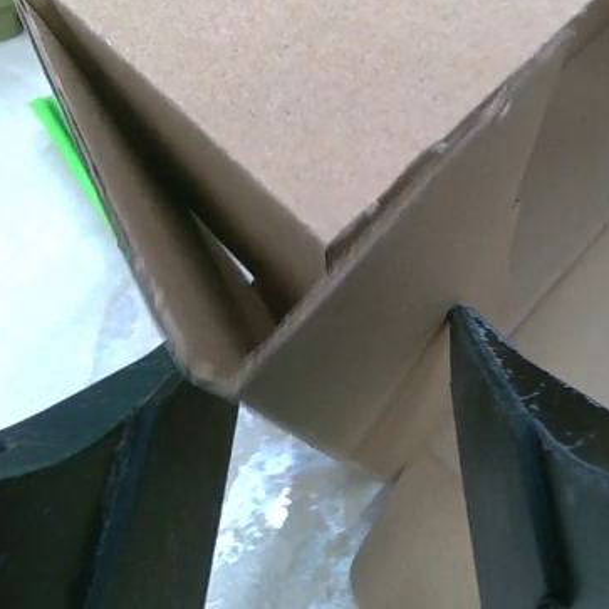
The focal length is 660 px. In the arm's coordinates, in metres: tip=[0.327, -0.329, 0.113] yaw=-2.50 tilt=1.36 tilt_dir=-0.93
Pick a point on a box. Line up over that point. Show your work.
Box: pixel (400, 59)
Going straight down, the gripper lands at: (347, 319)
Error right in the picture ≈ 0.012 m
Error up in the picture ≈ 0.004 m
Picture right, in the arm's axes = (cos(yaw), sin(yaw)) = (cos(-2.50), sin(-2.50)) = (-0.801, -0.598)
Picture up, in the arm's axes = (-sin(yaw), cos(yaw)) = (0.598, -0.801)
Move = error right × picture right + error up × picture up = 0.012 × (-0.801, -0.598) + 0.004 × (0.598, -0.801) = (-0.007, -0.010) m
New position = tip + move = (0.327, -0.329) + (-0.007, -0.010) = (0.320, -0.339) m
Length of the move = √((-0.007)² + (-0.010)²) = 0.012 m
Lined up to begin with (within 0.02 m)? 0.012 < 0.02, so yes
